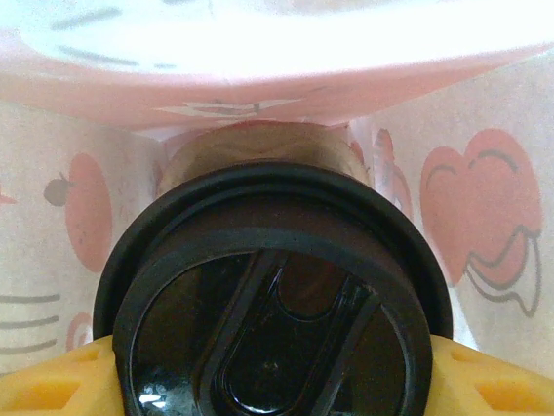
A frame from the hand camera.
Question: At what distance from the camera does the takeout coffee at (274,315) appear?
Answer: About 0.082 meters

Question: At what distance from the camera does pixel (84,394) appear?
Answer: About 0.067 meters

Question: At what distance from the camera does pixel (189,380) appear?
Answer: About 0.082 meters

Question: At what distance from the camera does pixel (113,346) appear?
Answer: About 0.080 meters

